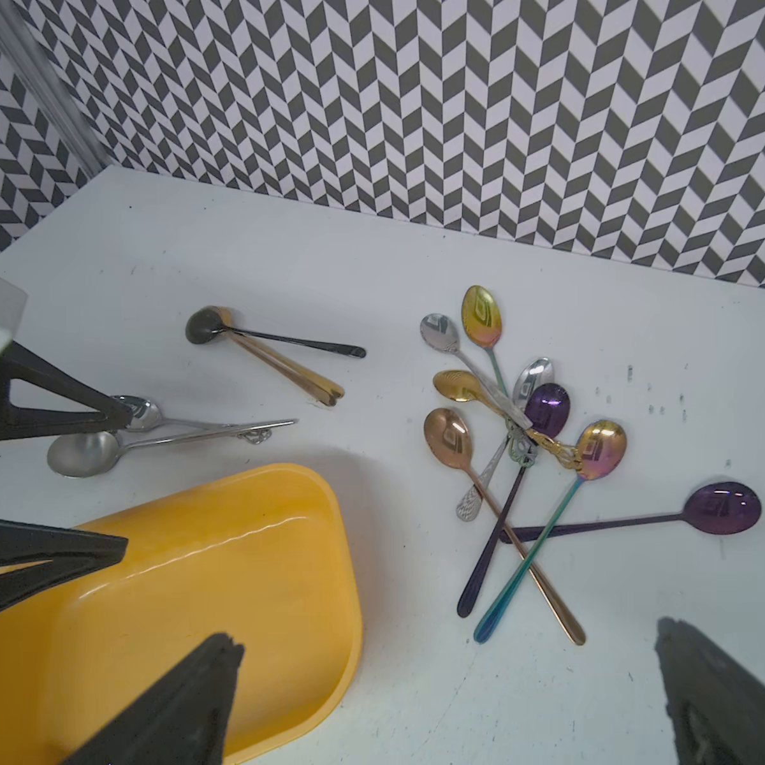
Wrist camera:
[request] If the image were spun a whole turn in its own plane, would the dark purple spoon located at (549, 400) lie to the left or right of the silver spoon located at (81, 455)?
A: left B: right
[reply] B: right
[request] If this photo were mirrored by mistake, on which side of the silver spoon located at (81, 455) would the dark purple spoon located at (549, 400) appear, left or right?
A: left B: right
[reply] A: left
